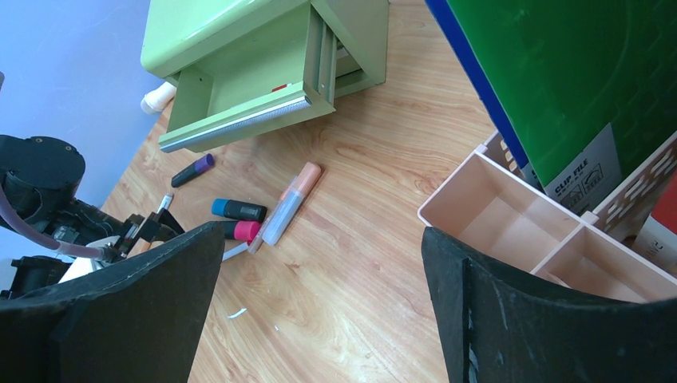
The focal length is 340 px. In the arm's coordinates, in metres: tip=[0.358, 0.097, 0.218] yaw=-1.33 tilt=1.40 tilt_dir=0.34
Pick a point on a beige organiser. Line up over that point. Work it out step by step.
Beige organiser: pixel (485, 207)
Spot straight below the gripper: (446, 302)
Gap right in the picture ≈ 0.049 m
Gap up in the picture ≈ 0.079 m
Picture right, in the arm's axes = (cos(yaw), sin(yaw)) = (cos(-1.33), sin(-1.33)) = (0.238, -0.971)
Picture up, in the arm's axes = (-sin(yaw), cos(yaw)) = (0.971, 0.238)
Move = gap right × picture right + gap up × picture up = 0.049 × (0.238, -0.971) + 0.079 × (0.971, 0.238) = (0.088, -0.029) m
Target = tip + move = (0.358, 0.097) + (0.088, -0.029) = (0.446, 0.068) m
Length of the move = √(0.088² + (-0.029)²) = 0.093 m
Already lined up (within 0.02 m)? 0.093 ≥ 0.02, so no
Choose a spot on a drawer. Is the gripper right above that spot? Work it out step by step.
Drawer: pixel (278, 67)
Spot straight below the gripper: (446, 302)
Gap right in the picture ≈ -0.149 m
Gap up in the picture ≈ 0.295 m
Picture right, in the arm's axes = (cos(yaw), sin(yaw)) = (cos(-1.33), sin(-1.33)) = (0.238, -0.971)
Picture up, in the arm's axes = (-sin(yaw), cos(yaw)) = (0.971, 0.238)
Move = gap right × picture right + gap up × picture up = -0.149 × (0.238, -0.971) + 0.295 × (0.971, 0.238) = (0.251, 0.215) m
Target = tip + move = (0.358, 0.097) + (0.251, 0.215) = (0.609, 0.312) m
Length of the move = √(0.251² + 0.215²) = 0.330 m
Lined up (within 0.02 m)? 0.330 ≥ 0.02, so no
